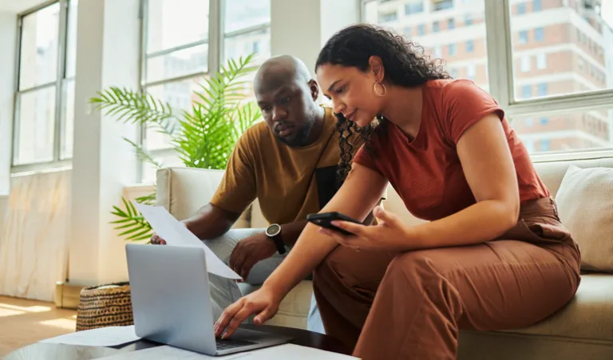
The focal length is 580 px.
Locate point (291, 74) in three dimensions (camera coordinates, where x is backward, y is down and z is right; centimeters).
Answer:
(-192, -35, -5)

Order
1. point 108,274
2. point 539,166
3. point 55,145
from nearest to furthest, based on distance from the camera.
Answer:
point 539,166 < point 108,274 < point 55,145

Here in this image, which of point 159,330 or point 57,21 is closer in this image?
point 159,330

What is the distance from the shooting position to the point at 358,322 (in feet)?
4.29

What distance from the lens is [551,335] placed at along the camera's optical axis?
1173 millimetres

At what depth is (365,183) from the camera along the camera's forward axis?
1.37 metres

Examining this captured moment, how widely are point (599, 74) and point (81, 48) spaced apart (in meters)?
3.49

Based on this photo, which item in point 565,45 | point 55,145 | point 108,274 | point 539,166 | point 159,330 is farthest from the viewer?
point 55,145

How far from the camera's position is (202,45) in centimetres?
405

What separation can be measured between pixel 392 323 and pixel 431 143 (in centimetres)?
44

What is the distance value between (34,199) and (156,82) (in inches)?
55.9

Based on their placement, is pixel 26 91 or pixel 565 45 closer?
pixel 565 45

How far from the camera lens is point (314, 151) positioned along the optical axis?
75.5 inches

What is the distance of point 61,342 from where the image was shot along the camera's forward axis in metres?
1.04

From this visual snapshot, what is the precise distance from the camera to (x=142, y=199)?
9.96 feet

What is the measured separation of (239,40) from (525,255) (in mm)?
3083

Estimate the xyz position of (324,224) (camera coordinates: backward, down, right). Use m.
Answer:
(-0.99, 0.08, 0.03)

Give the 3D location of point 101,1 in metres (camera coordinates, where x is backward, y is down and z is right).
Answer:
(-4.17, -1.29, -1.48)

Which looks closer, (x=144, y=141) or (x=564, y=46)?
(x=564, y=46)

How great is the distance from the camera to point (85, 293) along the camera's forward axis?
2.53 m

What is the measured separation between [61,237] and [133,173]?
73cm

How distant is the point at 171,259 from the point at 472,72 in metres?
2.18

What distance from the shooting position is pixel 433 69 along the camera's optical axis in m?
1.30
